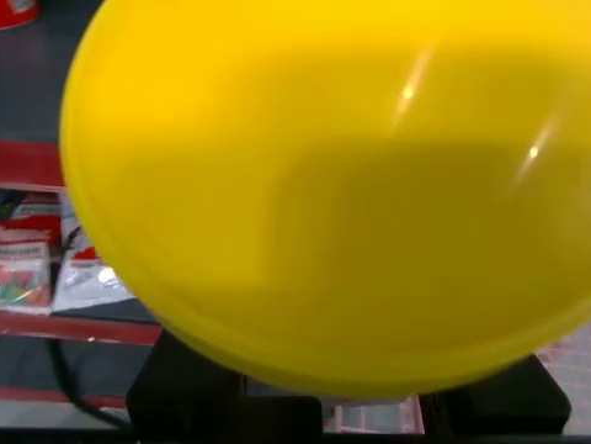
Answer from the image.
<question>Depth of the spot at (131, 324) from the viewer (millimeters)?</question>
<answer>675 millimeters.</answer>
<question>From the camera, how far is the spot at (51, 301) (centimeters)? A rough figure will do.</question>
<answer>68 centimeters.</answer>
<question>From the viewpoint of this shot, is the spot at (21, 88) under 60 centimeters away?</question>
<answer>Yes.</answer>
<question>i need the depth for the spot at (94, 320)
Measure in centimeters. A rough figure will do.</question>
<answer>68 centimeters.</answer>
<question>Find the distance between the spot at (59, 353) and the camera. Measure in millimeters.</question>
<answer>1019 millimeters.</answer>
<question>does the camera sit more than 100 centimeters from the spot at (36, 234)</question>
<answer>No.</answer>
